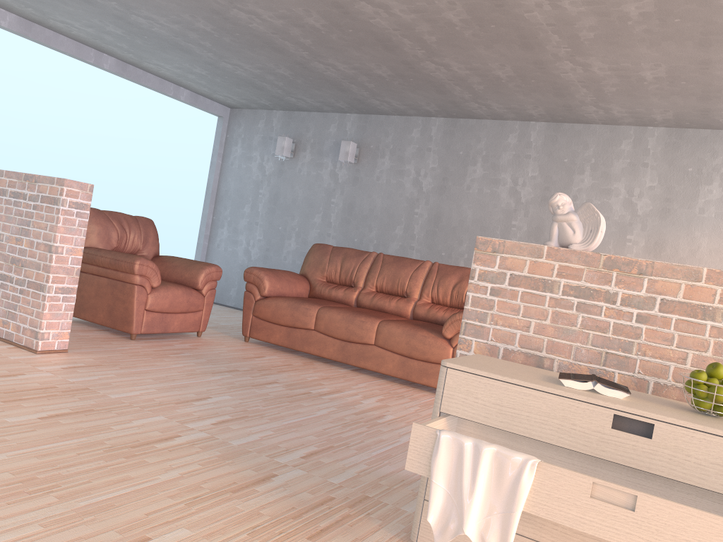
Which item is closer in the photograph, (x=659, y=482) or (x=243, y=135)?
(x=659, y=482)

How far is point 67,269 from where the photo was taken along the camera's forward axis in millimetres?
3812

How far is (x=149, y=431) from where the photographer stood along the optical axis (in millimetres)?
2700

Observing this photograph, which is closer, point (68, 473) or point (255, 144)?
point (68, 473)

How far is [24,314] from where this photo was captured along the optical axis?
3811mm

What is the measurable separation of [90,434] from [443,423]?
1478 millimetres

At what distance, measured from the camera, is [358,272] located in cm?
571

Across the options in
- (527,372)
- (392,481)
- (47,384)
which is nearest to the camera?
(527,372)

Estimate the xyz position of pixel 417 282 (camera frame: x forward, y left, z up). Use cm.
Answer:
(543, -49, -10)

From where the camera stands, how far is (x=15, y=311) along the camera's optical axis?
3856 mm

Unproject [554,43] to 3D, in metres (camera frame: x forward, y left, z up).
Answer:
(4.05, -1.25, 1.47)

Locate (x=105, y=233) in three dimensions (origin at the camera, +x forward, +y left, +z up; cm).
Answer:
(503, 205, 30)

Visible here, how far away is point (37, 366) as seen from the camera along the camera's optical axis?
136 inches

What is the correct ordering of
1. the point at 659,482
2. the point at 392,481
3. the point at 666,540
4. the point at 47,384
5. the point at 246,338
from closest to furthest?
the point at 666,540 → the point at 659,482 → the point at 392,481 → the point at 47,384 → the point at 246,338

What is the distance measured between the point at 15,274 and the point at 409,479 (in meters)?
2.78

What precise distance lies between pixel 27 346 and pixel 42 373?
1.85 ft

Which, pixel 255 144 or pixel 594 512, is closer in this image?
pixel 594 512

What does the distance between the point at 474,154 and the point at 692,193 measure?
2.03 meters

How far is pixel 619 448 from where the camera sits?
1745 millimetres

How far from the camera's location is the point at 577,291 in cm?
226

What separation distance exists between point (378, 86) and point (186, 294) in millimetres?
2562

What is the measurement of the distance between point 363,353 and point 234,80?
11.0 feet

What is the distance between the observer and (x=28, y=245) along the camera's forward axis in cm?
383
